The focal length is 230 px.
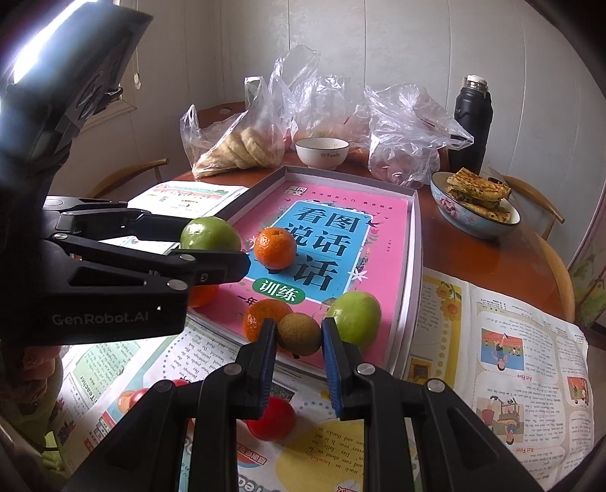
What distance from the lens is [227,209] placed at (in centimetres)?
27.7

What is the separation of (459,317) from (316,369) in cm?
16.2

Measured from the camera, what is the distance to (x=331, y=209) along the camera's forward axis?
323 millimetres

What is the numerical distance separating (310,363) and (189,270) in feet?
0.354

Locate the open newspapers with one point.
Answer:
[511, 340]

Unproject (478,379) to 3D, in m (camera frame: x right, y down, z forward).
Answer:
(0.157, 0.101, 0.140)

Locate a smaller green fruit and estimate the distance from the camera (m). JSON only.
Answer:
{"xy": [354, 314], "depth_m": 0.145}

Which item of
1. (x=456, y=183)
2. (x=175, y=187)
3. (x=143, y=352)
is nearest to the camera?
(x=143, y=352)

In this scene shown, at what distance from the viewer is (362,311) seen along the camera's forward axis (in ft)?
0.476

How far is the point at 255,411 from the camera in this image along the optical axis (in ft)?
0.214

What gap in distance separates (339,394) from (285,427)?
73 millimetres

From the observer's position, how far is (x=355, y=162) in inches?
19.06

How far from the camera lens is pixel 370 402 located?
6.3 cm

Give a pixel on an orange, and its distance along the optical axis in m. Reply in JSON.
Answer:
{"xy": [274, 248], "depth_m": 0.211}

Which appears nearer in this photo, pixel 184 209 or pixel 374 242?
pixel 374 242

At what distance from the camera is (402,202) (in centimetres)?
32.3

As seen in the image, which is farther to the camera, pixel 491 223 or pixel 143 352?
pixel 491 223

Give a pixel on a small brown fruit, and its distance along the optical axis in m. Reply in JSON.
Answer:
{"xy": [299, 333], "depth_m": 0.110}

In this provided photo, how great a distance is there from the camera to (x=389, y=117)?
35.6 centimetres

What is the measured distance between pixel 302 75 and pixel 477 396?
0.628 metres

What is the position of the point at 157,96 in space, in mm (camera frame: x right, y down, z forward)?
(-703, -825, 755)
